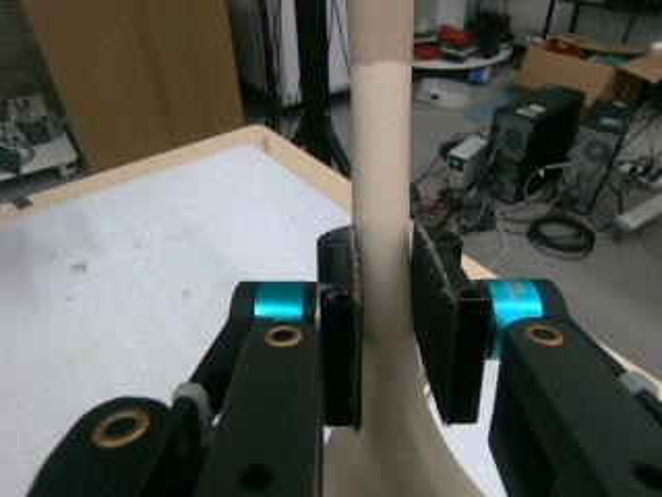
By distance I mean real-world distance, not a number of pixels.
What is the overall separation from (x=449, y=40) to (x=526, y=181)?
1468mm

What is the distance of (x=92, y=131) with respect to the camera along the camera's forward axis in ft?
6.225

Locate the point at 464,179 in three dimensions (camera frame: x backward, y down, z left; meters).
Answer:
(-1.805, -0.280, -0.539)

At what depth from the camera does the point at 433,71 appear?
2.857 m

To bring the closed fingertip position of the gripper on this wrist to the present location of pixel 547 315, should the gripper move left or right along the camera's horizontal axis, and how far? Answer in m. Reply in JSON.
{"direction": "right", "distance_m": 0.027}

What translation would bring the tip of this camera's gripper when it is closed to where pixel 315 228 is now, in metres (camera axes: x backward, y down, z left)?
(-0.504, -0.033, 0.032)

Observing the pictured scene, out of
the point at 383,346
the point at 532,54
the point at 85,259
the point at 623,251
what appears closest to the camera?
the point at 383,346

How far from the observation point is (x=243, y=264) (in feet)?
1.854

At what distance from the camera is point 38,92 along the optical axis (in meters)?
2.216

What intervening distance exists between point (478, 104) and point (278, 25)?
1432mm

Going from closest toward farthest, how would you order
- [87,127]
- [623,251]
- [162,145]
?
[623,251] → [87,127] → [162,145]

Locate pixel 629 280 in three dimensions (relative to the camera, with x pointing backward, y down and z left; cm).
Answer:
(-141.6, 10.3, -95.9)

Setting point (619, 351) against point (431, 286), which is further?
point (619, 351)

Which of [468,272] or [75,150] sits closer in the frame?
[468,272]

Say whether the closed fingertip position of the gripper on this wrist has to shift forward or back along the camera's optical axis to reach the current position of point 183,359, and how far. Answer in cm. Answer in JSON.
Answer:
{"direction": "forward", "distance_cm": 34.1}

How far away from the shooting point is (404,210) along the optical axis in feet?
0.356

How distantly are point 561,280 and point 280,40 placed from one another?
1301 millimetres

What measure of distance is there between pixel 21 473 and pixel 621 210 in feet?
6.387

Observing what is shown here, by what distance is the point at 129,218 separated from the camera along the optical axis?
653 mm

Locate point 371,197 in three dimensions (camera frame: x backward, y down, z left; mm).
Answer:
(-105, -12, -9)

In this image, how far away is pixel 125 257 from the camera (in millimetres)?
583

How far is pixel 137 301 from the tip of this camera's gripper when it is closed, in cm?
47.3

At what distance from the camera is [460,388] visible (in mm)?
80

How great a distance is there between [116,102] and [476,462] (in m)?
1.989

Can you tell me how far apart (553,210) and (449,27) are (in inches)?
64.26

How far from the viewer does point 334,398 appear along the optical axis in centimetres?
8.0

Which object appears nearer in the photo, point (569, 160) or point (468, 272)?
point (468, 272)
